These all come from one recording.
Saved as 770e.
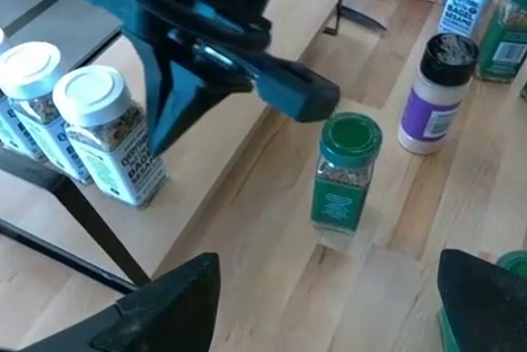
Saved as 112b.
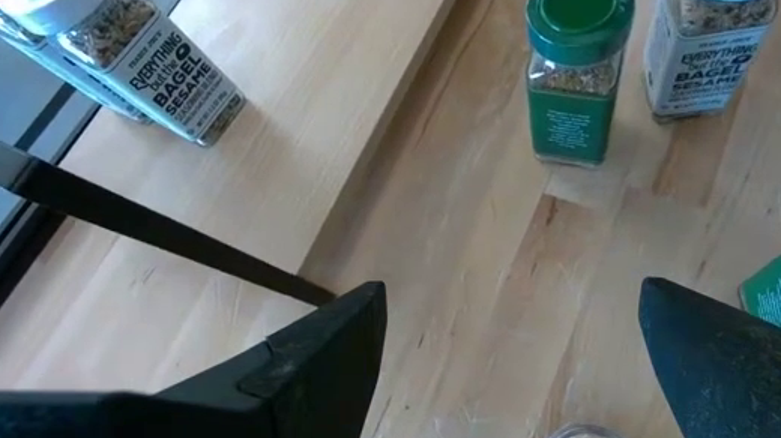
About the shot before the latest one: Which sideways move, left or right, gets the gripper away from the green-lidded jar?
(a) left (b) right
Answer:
(a)
